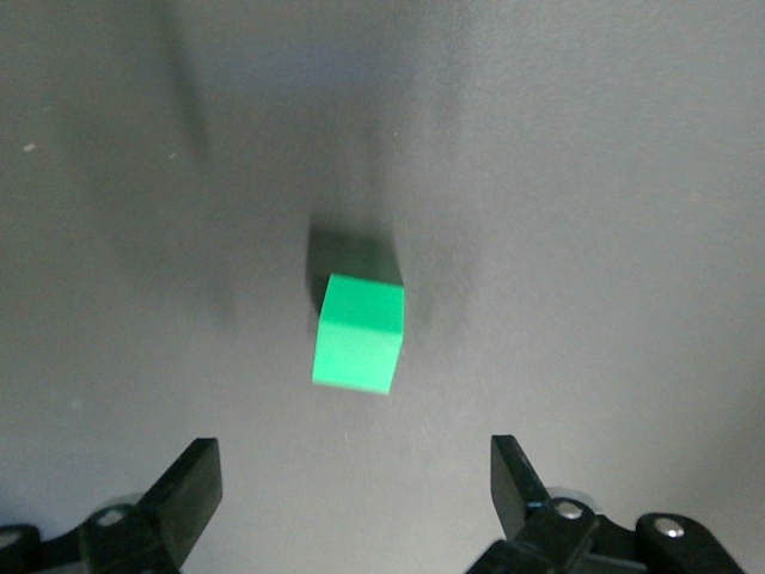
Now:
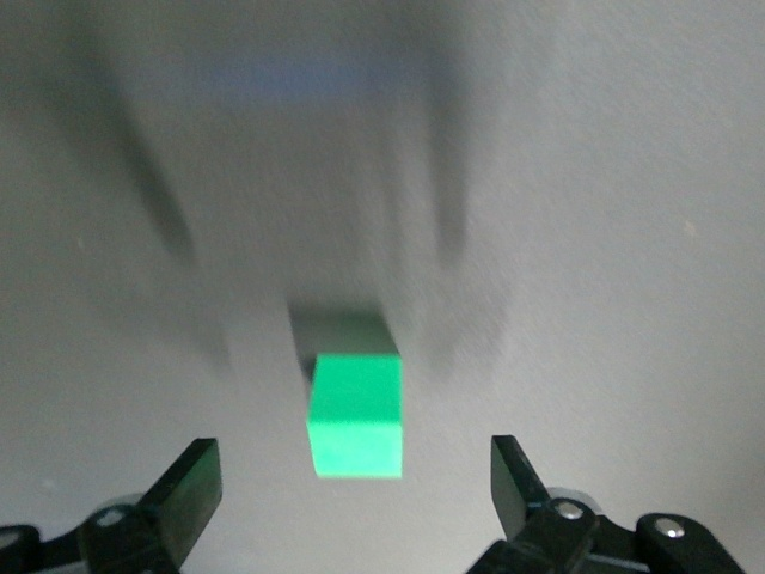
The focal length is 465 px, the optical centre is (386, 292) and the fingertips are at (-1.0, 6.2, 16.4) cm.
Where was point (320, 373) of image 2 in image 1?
[331, 289]
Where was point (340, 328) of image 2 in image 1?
[350, 254]
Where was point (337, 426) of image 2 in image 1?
[342, 329]
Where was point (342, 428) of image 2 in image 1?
[346, 332]
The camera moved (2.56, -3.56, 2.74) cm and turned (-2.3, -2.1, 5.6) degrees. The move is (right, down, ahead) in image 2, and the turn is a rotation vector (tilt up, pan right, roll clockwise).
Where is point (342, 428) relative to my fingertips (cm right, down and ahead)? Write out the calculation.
In image 1: (346, 332)
Lens distortion: small
Corrected for the turn = (346, 332) rotated by (2.3, 2.1, -5.6) degrees = (366, 316)
Parallax in y = 316 - 428 = -112 px
Pixels from centre = 316 - 292 = 24 px
Depth = (focal length * move down - pixels from centre * move ahead) / parallax = (465 * (-3.56) - 24 * 2.74) / (-112) = (-1655.4 - 65.76) / (-112) = -1721.16 / (-112) = 15.4 cm
Right of the camera = (x - centre x) * depth / focal length = (342 - 386) * 15.4 / 465 = -1.5 cm
Down from the camera = (y - centre y) * depth / focal length = (428 - 292) * 15.4 / 465 = 4.5 cm
Offset = (right, down, depth) - fingertips = (-1.5, 4.5, 15.4) - (-1.0, 6.2, 16.4) = (-0.5, -1.7, -1.0) cm
Would the fingertips close on that exact spot? maybe
